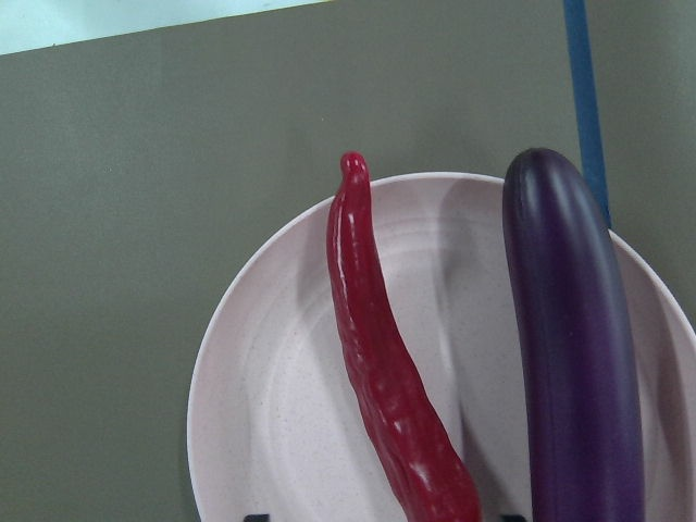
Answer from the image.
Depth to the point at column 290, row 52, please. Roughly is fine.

approx. 0.28 metres

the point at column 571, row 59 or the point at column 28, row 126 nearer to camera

the point at column 571, row 59

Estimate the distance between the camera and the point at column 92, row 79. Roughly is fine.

approx. 0.30 metres

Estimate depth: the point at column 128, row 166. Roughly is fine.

approx. 0.28 metres

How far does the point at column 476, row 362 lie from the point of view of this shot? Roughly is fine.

approx. 0.23 metres

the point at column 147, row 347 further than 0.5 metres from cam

no

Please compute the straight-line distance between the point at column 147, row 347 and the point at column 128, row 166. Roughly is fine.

approx. 0.10 metres

